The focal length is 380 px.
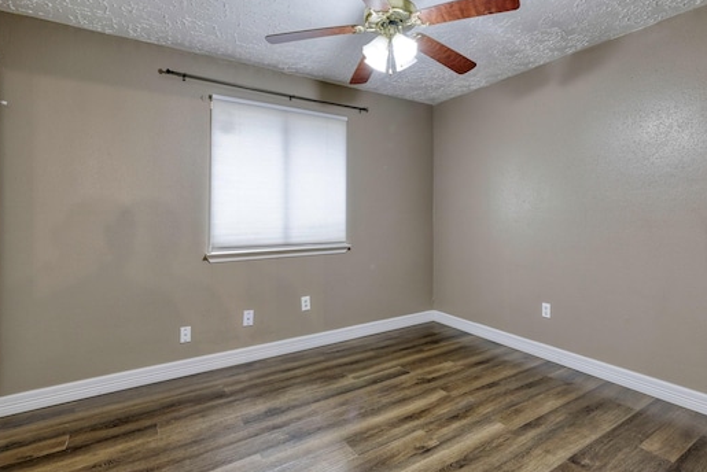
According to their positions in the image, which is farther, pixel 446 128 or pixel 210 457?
pixel 446 128

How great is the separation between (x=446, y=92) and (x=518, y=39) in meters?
1.20

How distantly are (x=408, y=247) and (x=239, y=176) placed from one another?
1.92 metres

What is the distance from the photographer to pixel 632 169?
2527 mm

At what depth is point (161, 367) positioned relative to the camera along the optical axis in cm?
293

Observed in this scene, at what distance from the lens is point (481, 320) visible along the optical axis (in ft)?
12.3

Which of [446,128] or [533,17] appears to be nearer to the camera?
[533,17]

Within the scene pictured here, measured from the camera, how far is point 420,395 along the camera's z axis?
259 centimetres

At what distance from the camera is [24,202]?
8.21 ft

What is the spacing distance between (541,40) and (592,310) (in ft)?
6.72

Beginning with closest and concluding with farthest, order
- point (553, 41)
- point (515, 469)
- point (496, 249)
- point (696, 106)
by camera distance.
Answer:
point (515, 469) < point (696, 106) < point (553, 41) < point (496, 249)

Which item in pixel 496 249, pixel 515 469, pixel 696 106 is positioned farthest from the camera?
pixel 496 249

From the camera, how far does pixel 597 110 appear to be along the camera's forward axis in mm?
2699

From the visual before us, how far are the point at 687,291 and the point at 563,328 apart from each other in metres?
0.91

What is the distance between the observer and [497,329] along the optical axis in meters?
3.57

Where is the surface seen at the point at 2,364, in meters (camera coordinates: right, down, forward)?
(-2.12, 0.77, 2.49)

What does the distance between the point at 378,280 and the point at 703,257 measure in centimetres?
257

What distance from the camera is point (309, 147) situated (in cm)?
345

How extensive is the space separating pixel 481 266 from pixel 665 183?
1.70 meters

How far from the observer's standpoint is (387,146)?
3.92 m

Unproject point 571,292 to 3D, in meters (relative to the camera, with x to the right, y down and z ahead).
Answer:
(1.75, 0.45, 2.95)

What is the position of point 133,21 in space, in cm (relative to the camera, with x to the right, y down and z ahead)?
(-141, -139, 248)
